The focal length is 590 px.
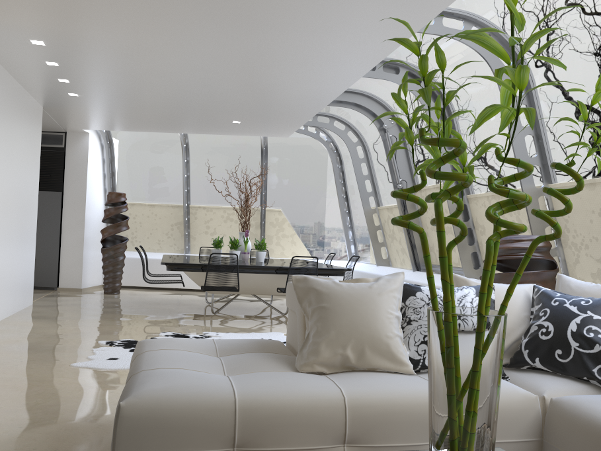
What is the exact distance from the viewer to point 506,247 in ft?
15.2

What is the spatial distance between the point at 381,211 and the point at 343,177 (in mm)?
1904

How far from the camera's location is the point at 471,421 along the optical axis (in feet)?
4.72

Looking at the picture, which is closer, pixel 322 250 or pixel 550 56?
pixel 550 56

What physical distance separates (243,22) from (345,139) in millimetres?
5209

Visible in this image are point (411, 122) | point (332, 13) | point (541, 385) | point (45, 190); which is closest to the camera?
point (411, 122)

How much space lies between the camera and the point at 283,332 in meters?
6.95

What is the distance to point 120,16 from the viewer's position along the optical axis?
490 cm

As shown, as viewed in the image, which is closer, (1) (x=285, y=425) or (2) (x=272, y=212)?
(1) (x=285, y=425)

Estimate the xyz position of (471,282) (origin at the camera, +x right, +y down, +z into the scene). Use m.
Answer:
(0.96, 0.32, 3.30)

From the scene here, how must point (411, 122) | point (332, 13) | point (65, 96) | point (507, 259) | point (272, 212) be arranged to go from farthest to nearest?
1. point (272, 212)
2. point (65, 96)
3. point (507, 259)
4. point (332, 13)
5. point (411, 122)

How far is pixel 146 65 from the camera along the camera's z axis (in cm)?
627

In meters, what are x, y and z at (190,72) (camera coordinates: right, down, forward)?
(-1.22, -1.69, 6.47)

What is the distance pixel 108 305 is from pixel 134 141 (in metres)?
3.94

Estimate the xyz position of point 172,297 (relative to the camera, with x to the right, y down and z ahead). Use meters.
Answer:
(-2.28, 1.27, 10.40)

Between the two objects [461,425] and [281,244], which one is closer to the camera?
[461,425]

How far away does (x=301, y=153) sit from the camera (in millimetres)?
11530

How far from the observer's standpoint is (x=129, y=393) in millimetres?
2346

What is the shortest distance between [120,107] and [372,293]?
6.55 metres

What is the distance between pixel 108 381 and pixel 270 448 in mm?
2403

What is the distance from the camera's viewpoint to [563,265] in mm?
5598

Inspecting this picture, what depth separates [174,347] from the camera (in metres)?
3.22

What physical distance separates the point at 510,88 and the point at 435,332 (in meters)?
0.62
